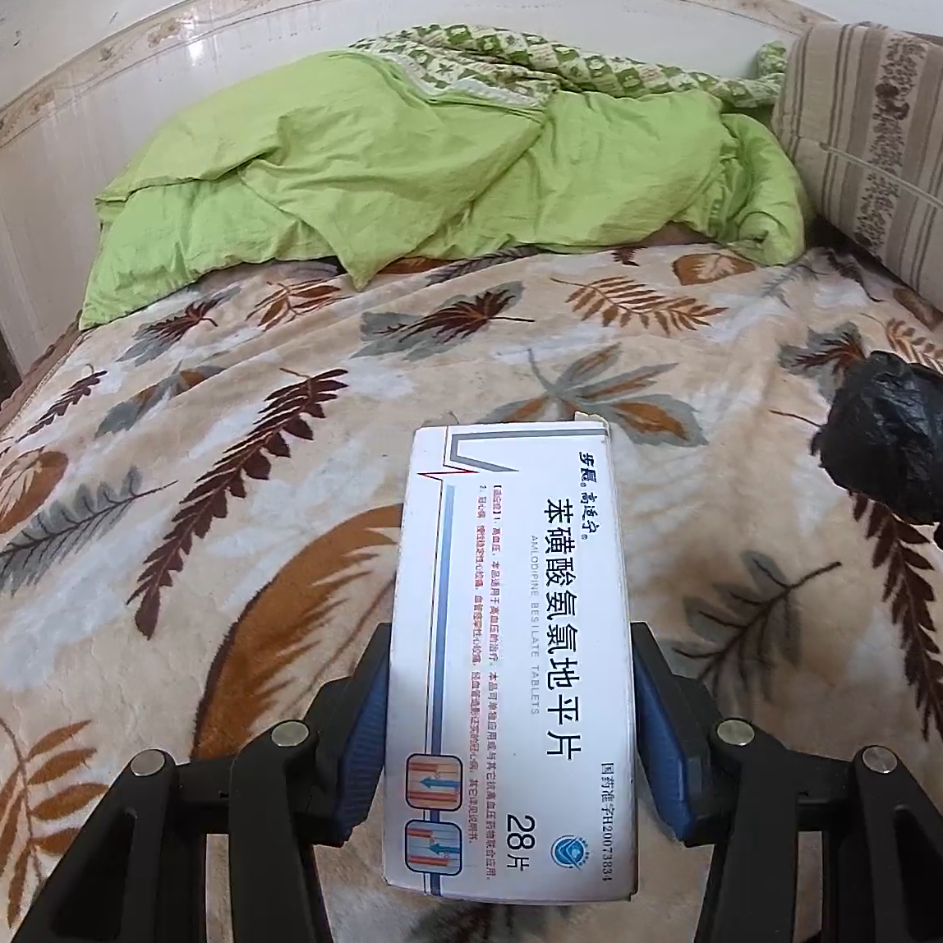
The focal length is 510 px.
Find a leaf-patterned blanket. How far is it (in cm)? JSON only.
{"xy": [188, 467], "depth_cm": 27.4}
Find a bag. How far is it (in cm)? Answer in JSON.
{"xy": [894, 434], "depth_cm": 10.9}
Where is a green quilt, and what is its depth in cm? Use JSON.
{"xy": [434, 155], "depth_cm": 49.2}
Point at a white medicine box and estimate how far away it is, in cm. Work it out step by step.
Location: (512, 615)
Opposite edges: (390, 663), (634, 660)
Size in pixels = √((634 - 390)² + (663 - 660)²) = 244 px
Real size ≈ 4.9 cm
Distance = focal length × real size / size in pixels = 510 × 4.9 / 244 = 10.2 cm
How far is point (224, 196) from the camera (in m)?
0.455
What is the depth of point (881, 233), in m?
0.489
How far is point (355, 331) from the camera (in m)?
0.400
